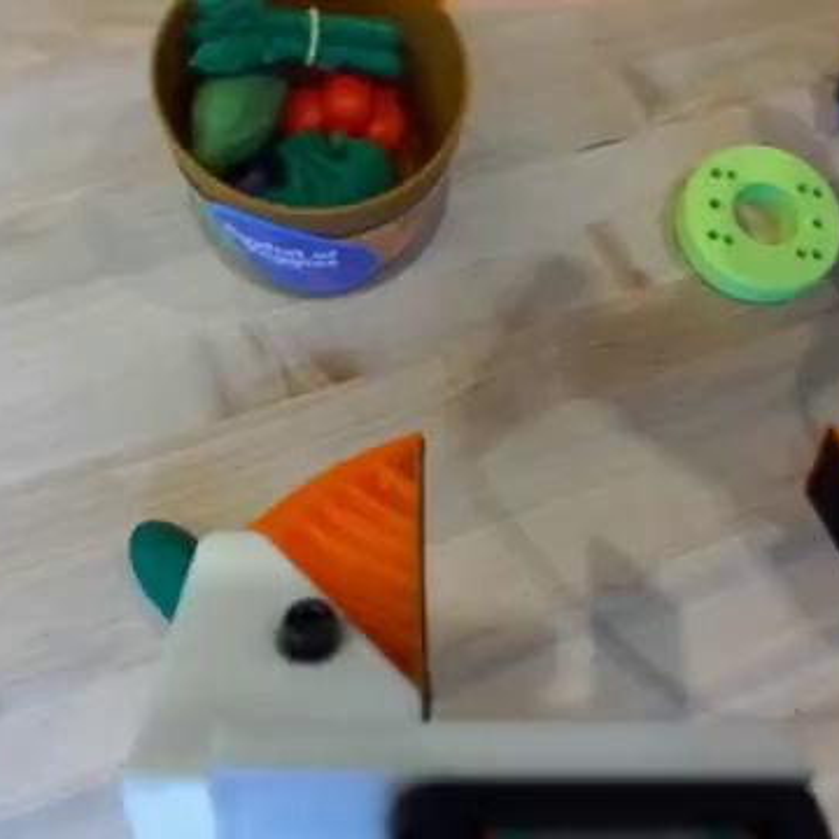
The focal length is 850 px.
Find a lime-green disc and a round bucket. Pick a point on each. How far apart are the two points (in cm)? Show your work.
Lime-green disc: at (756, 224), depth ~ 47.0 cm
Round bucket: at (320, 252), depth ~ 37.9 cm
Offset across the image ~ 23.4 cm
Depth offset = 47.0 - 37.9 = 9.1 cm
Total distance = sqrt(offset across the image**2 + depth offset**2) = sqrt(23.4**2 + 9.1**2) = 25.1 cm
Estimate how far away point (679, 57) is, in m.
0.504
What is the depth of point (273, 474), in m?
0.411
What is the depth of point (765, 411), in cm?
44.3
